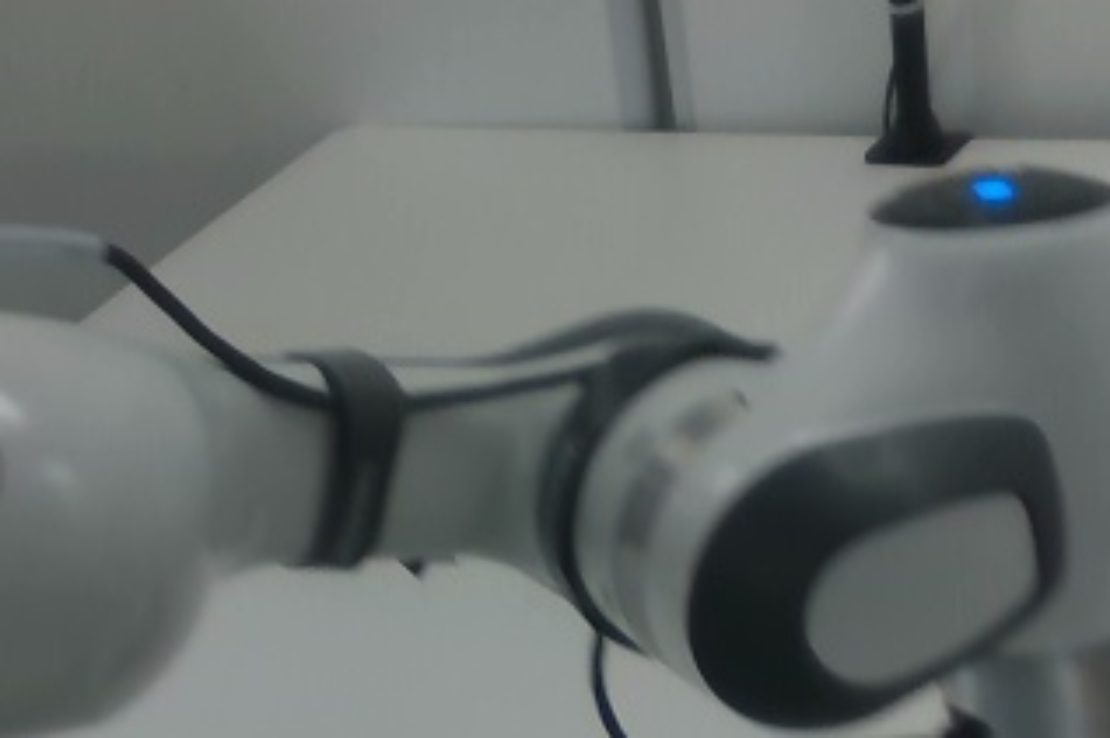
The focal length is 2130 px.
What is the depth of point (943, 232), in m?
0.571
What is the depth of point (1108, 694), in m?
0.623
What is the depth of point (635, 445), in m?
0.603
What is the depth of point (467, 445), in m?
0.644
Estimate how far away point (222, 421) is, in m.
0.564
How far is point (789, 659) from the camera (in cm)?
56.5
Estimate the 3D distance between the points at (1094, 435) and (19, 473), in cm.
29.7
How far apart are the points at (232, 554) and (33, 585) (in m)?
0.136
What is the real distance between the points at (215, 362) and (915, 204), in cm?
19.7
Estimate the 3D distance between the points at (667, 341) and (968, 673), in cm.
13.5
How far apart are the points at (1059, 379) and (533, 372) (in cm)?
15.9
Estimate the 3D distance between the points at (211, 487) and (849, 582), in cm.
16.8
